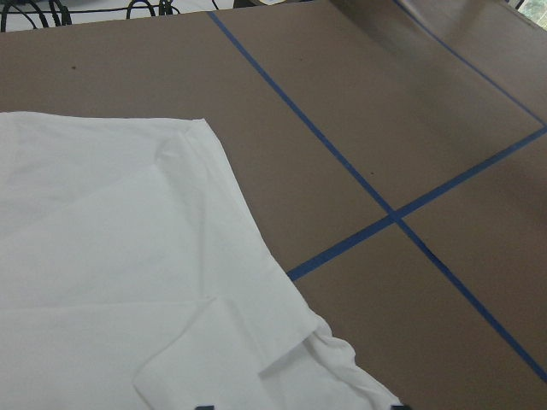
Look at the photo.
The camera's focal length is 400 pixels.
The point at (281, 355) or the point at (162, 68), farther from camera? The point at (162, 68) sits farther back.
Work out whether the point at (489, 59) or the point at (480, 120) is the more distant one. The point at (489, 59) is farther.
Say which is more distant from the camera: the point at (58, 114) or the point at (77, 326). I think the point at (58, 114).
